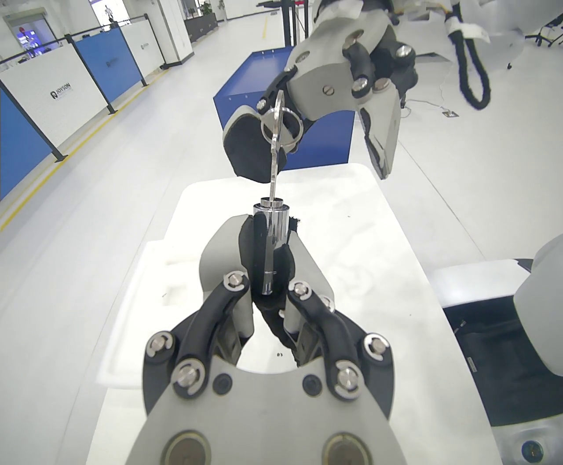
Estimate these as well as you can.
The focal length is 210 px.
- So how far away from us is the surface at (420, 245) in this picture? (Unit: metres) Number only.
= 1.145
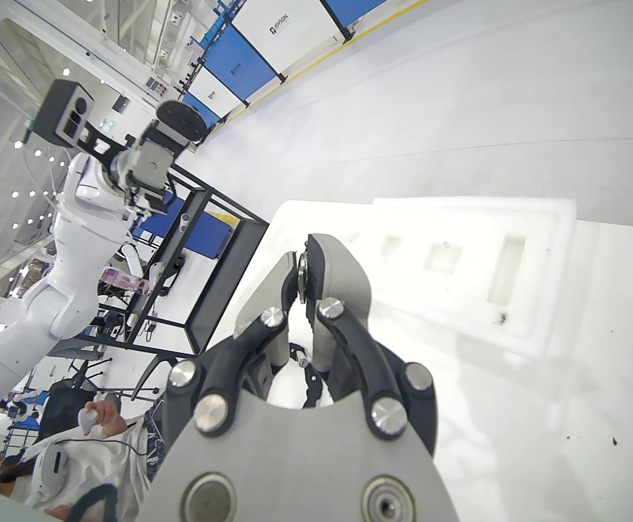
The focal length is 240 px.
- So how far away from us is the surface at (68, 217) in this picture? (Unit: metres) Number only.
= 0.358
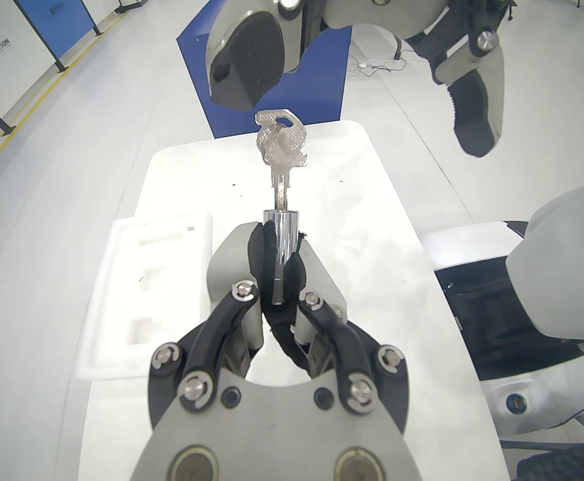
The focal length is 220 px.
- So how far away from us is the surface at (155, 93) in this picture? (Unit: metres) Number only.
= 2.014
